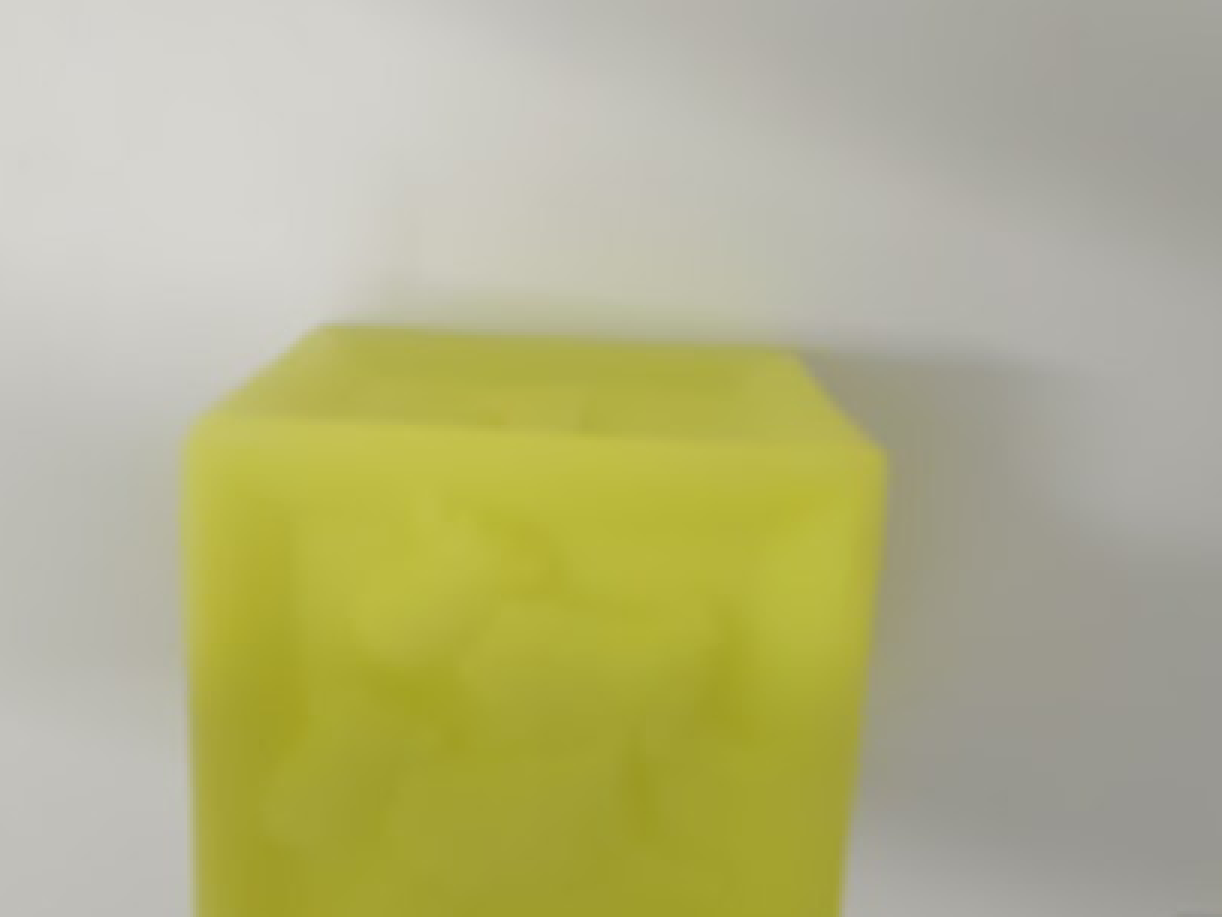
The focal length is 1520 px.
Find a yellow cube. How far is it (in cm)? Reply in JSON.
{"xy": [532, 592], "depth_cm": 12.2}
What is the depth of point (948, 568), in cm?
17.5
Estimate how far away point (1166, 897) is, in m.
0.187
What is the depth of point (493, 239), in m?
0.164
